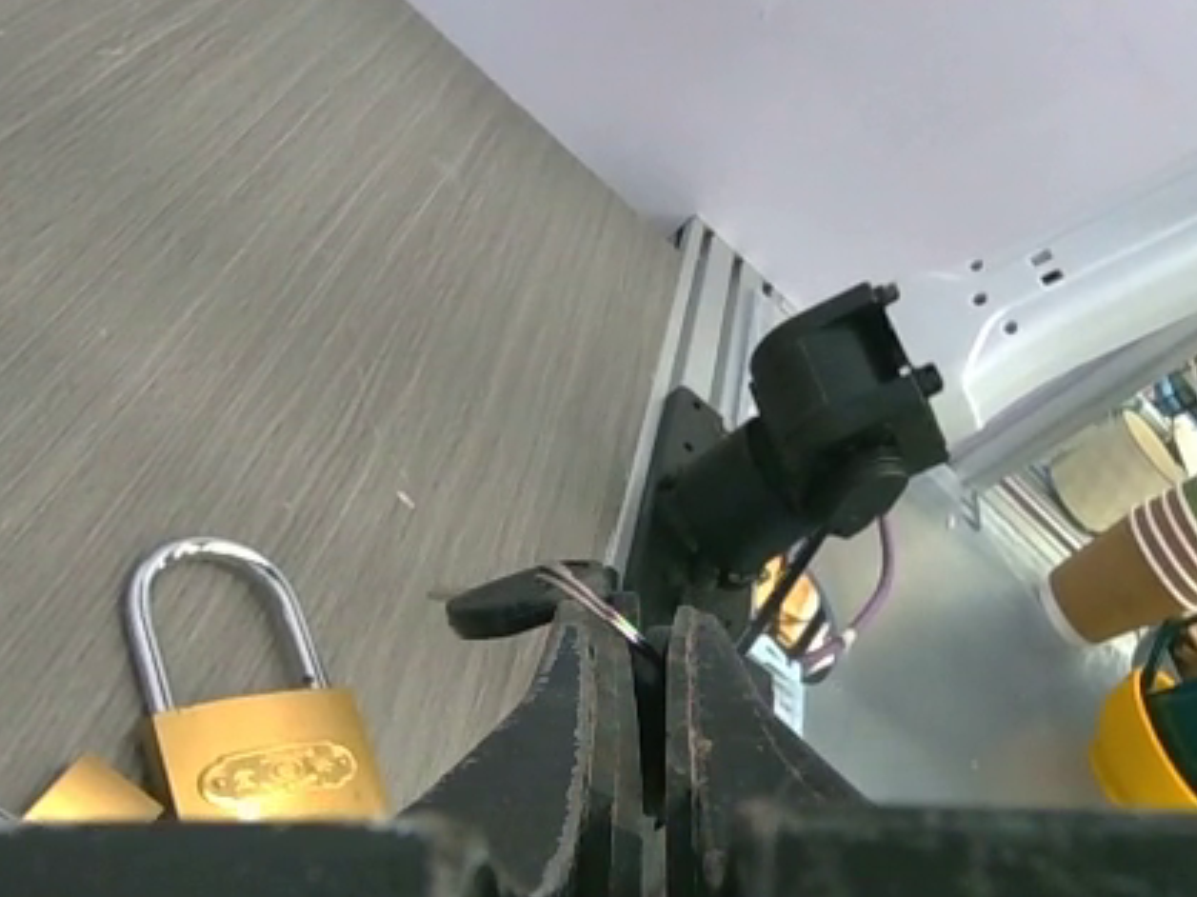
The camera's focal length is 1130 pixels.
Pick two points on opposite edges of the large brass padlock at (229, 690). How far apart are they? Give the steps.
Actual size ≈ 5.5 cm
Endpoints: (150, 710), (322, 667)
Size in pixels = √((322 - 150)² + (710 - 667)²) = 177 px
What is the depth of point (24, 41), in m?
0.428
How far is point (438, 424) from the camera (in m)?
0.480
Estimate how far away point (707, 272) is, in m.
0.760
